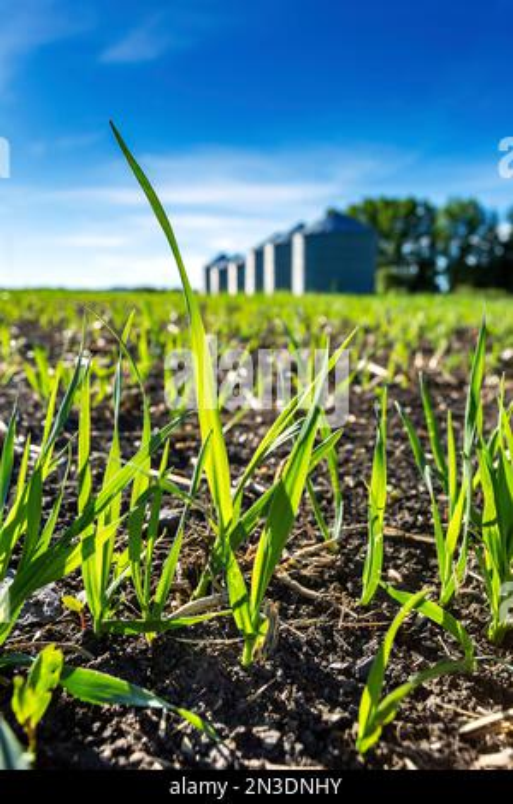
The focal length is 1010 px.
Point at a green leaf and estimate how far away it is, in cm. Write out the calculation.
Location: (377, 510)
Endpoints: (366, 604), (385, 389)
Size in the image = √((385 − 366)² + (604 − 389)²) = 216 px
True size ≈ 7.4 cm
Distance from the camera = focal length × true size ÷ size in the image = 1010 × 7.4 ÷ 216 = 34.6 cm
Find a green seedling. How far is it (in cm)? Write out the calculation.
Location: (36, 691)
Endpoints: (31, 753), (52, 645)
Size in the image = √((52 − 31)² + (753 − 645)²) = 110 px
True size ≈ 3.1 cm
Distance from the camera = focal length × true size ÷ size in the image = 1010 × 3.1 ÷ 110 = 28.5 cm
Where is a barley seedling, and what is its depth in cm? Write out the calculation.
Location: (221, 471)
Endpoints: (113, 127), (262, 645)
Size in the image = √((262 − 113)² + (645 − 127)²) = 539 px
True size ≈ 16.6 cm
Distance from the camera = focal length × true size ÷ size in the image = 1010 × 16.6 ÷ 539 = 31.1 cm
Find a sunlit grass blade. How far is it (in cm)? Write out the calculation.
Location: (200, 360)
Endpoints: (112, 124), (228, 524)
Size in the image = √((228 − 112)² + (524 − 124)²) = 416 px
True size ≈ 12.6 cm
Distance from the camera = focal length × true size ÷ size in the image = 1010 × 12.6 ÷ 416 = 30.6 cm
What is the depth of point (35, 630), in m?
0.351
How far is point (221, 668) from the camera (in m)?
0.334
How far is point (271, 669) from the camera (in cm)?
33.6
